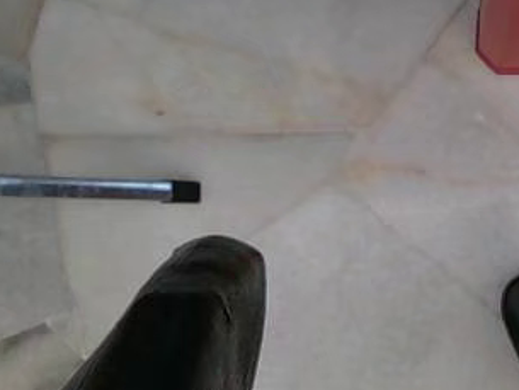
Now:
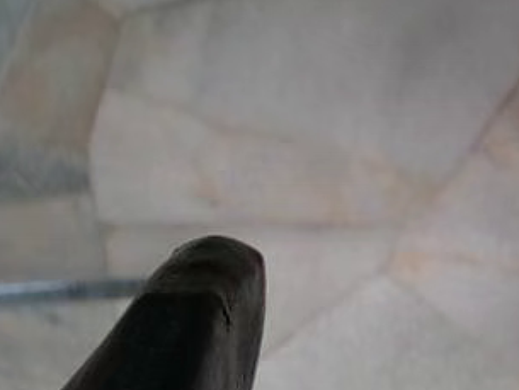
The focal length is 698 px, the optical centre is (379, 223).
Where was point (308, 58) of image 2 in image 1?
out of view
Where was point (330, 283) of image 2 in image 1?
[278, 194]
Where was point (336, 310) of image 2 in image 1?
[282, 221]
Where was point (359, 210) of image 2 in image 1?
[308, 120]
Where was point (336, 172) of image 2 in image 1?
[285, 82]
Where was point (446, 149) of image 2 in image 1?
[396, 58]
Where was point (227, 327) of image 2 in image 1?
on the gripper
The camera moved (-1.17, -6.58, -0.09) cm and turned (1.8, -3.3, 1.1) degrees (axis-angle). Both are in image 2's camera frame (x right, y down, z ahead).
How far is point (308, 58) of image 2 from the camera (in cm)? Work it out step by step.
In image 1: out of view, so can't triangulate
Estimated depth ≈ 70.7 cm
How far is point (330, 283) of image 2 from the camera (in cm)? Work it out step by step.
In image 1: (278, 194)
Lens distortion: small
Corrected for the turn = (278, 194) rotated by (-1.8, 3.3, -1.1) degrees = (318, 218)
Disparity in y = 218 - 283 = -65 px
Pixels from centre = 218 - 223 = -5 px
Depth = (focal length * move down - pixels from centre * move ahead) / disparity = (698 * (-6.58) - (-5) * (-0.09)) / (-65) = (-4592.84 - 0.45) / (-65) = -4593.29 / (-65) = 70.7 cm
